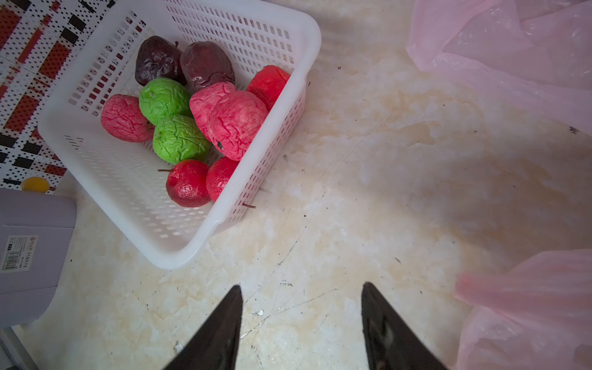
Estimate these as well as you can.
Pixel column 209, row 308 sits 26.5 centimeters from the camera.
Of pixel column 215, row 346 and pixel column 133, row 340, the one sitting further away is pixel column 133, row 340.
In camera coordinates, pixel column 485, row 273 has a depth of 20.2 centimeters.
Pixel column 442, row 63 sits 20.5 centimeters from the camera.
